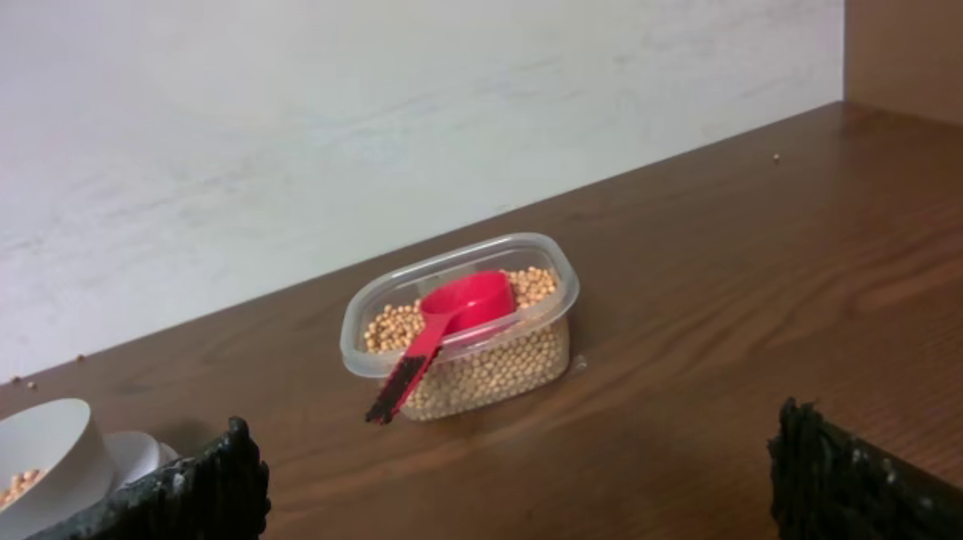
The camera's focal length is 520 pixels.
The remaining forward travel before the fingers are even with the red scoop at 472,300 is 231 mm.
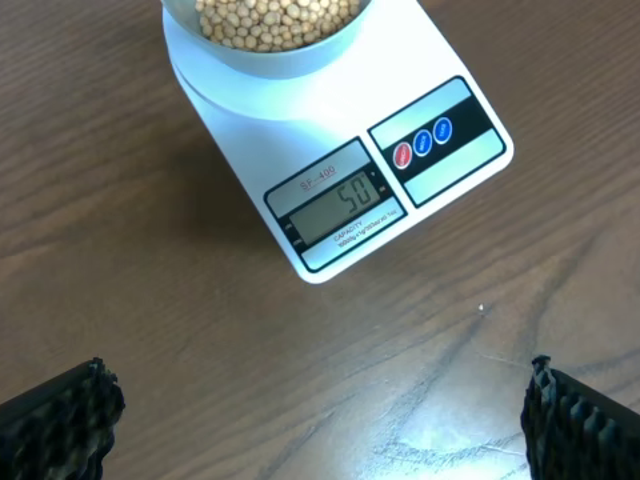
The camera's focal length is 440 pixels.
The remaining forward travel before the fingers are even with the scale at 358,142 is 185 mm.
